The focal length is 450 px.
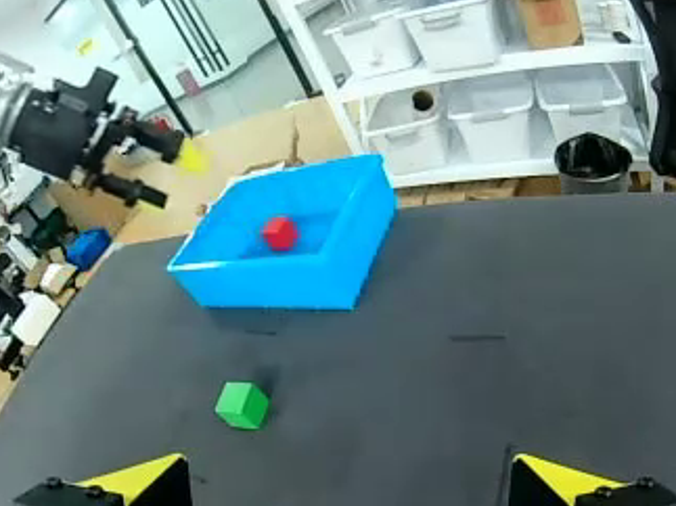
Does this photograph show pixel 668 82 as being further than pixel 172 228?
No

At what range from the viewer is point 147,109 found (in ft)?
13.918

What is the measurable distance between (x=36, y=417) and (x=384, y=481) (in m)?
0.553

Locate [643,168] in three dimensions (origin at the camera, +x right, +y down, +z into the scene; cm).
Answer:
(99.3, -31.4, 119.4)

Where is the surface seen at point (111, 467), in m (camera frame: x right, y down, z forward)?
(-0.246, 0.218, 0.387)

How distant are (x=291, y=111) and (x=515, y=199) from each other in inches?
123.80

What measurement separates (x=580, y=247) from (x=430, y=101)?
119.1cm

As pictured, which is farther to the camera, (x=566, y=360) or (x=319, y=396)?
(x=319, y=396)

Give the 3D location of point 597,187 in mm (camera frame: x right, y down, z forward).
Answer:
(747, -214, 1127)

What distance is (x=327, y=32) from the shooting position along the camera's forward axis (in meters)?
1.438

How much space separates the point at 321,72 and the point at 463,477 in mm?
1517

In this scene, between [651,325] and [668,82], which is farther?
[668,82]

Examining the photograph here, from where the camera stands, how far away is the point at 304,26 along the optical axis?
1.411 m

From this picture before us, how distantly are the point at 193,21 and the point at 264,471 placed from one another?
4.054 meters

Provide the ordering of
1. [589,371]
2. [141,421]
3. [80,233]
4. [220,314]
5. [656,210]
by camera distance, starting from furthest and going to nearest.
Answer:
[80,233] → [220,314] → [141,421] → [656,210] → [589,371]

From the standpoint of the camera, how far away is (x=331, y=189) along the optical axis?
1.731 ft

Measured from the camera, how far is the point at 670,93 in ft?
2.574

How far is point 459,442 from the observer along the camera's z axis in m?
0.272

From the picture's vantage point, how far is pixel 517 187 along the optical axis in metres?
1.573

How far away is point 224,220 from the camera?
565 mm

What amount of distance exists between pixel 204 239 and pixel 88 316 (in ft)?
1.022

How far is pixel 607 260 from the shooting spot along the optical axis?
0.329 m

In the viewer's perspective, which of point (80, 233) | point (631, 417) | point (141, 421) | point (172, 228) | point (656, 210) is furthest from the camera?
point (80, 233)
